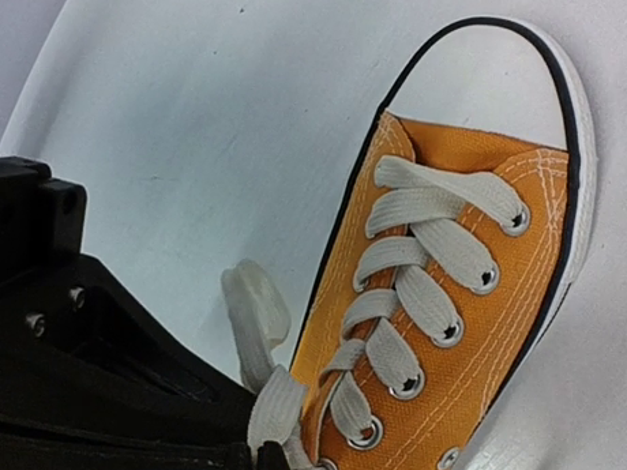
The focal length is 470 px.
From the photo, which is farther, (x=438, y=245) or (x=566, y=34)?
(x=566, y=34)

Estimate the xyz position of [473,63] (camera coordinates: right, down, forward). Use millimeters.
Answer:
(48, -50, 128)

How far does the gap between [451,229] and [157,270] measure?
7.64 inches

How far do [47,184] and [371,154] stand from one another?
0.102 m

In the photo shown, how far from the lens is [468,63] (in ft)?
0.425

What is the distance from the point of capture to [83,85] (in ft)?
1.214

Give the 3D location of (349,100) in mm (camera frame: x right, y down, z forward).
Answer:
(17, -60, 206)

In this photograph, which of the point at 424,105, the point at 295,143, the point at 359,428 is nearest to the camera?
the point at 359,428

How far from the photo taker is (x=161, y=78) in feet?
0.972

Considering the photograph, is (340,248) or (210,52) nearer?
(340,248)

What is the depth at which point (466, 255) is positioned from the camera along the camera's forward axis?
0.116m

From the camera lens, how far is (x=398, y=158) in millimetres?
137

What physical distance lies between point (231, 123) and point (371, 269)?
14.7 centimetres

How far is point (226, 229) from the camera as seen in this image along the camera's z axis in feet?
0.778

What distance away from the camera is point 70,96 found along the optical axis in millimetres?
385

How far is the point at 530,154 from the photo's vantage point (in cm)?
11.6

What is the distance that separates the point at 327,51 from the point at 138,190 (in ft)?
0.503

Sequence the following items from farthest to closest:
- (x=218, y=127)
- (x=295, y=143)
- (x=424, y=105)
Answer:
(x=218, y=127), (x=295, y=143), (x=424, y=105)

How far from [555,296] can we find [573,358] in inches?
1.27

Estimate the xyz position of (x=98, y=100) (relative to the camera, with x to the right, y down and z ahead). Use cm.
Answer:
(-17.5, -11.1, 34.6)

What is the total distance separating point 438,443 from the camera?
0.391ft

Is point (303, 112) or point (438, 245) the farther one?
point (303, 112)
